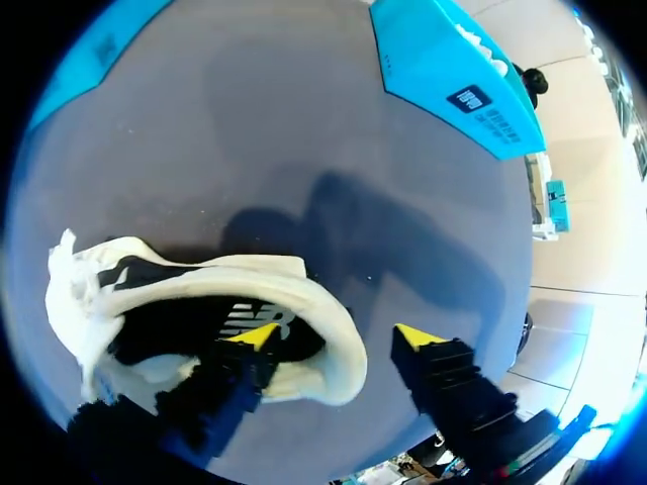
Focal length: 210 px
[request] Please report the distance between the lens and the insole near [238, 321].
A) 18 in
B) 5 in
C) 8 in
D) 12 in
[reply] B)
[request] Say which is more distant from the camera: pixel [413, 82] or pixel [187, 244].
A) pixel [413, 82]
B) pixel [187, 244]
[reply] A)
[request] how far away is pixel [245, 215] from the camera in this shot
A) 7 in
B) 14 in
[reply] A)
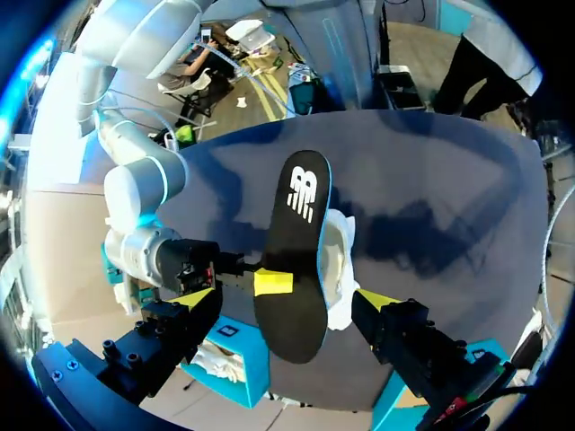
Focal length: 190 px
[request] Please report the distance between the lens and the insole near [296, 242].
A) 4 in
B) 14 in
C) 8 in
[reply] C)
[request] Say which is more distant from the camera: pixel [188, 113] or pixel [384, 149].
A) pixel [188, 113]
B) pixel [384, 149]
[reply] A)
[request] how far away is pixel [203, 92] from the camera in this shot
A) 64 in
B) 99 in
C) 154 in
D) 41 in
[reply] A)
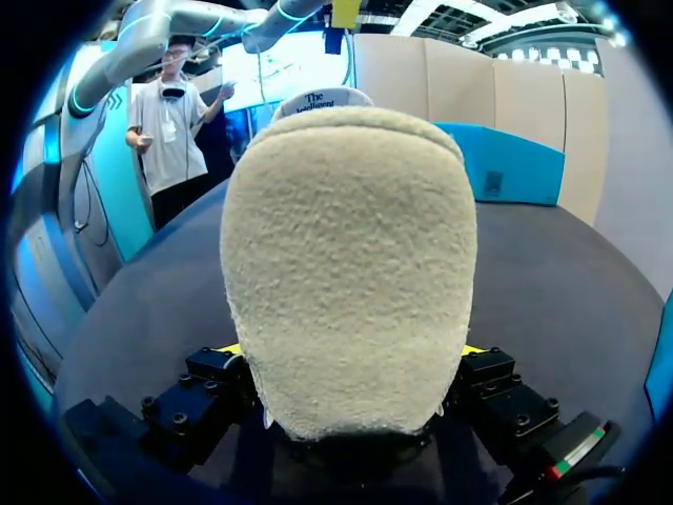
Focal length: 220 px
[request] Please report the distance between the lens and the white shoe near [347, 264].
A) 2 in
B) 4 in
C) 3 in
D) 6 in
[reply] A)
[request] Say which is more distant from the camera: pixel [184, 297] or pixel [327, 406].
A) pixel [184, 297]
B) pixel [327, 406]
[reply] A)
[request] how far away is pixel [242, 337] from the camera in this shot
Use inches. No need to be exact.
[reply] 2 in
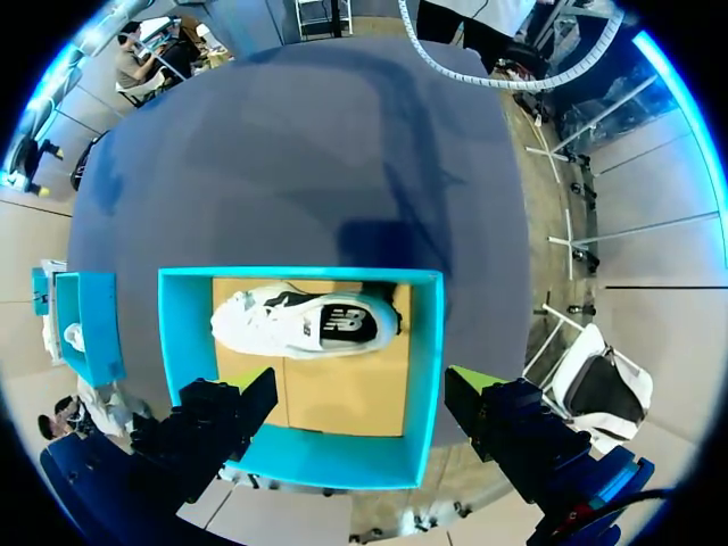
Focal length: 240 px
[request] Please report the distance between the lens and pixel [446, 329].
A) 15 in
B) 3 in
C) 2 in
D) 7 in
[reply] A)
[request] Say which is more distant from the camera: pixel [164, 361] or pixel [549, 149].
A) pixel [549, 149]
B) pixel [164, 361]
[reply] A)
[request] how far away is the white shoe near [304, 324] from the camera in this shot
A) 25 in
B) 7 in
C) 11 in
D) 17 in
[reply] C)
